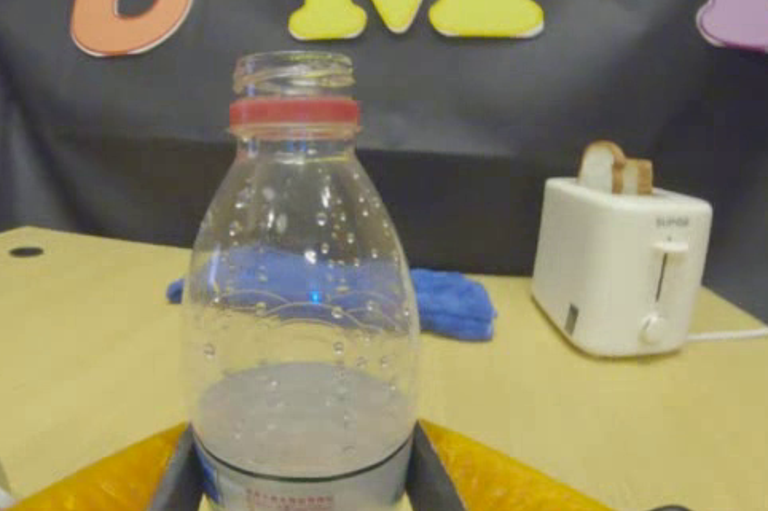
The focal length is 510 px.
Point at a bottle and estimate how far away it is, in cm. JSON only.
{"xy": [301, 311], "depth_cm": 10.1}
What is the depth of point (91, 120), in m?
0.886
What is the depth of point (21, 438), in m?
0.255
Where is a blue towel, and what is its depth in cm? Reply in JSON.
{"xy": [458, 314], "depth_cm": 49.0}
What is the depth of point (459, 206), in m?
0.662
